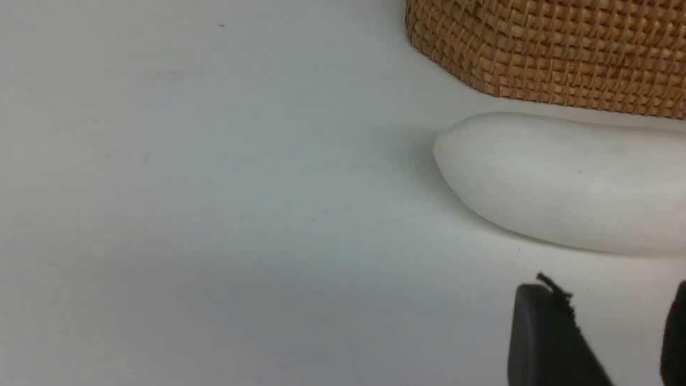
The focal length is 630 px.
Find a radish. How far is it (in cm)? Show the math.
Location: (596, 187)
Edge pixels: (584, 248), (598, 125)
Apparent span = sqrt((598 - 584)**2 + (248 - 125)**2) = 124 px
Physical span ~ 5.1 cm
Depth = focal length * physical span / apparent span = 630 * 5.1 / 124 = 25.9 cm
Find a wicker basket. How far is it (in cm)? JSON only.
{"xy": [627, 9], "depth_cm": 30.0}
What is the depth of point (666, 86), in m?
0.332
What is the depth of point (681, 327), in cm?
11.2
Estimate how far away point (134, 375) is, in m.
0.207
